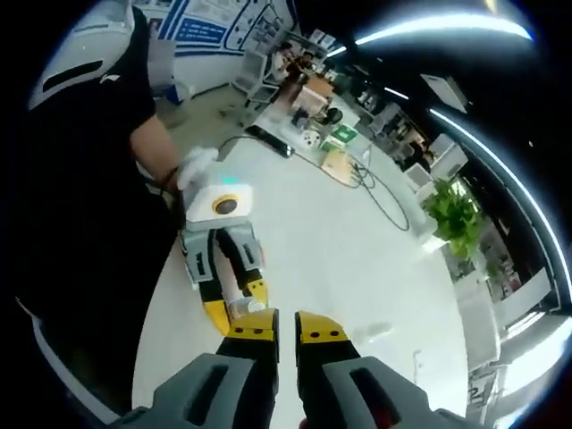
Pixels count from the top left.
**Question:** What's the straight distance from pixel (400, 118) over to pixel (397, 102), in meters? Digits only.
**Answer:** 0.476

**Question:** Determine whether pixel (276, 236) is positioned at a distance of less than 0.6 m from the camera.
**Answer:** Yes.

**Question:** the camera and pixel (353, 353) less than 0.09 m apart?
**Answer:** Yes.

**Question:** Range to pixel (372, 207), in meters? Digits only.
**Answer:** 0.650

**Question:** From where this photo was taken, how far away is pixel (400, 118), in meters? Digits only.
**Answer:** 4.029

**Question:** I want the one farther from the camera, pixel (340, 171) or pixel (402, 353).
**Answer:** pixel (340, 171)

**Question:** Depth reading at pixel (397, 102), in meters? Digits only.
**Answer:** 3.866

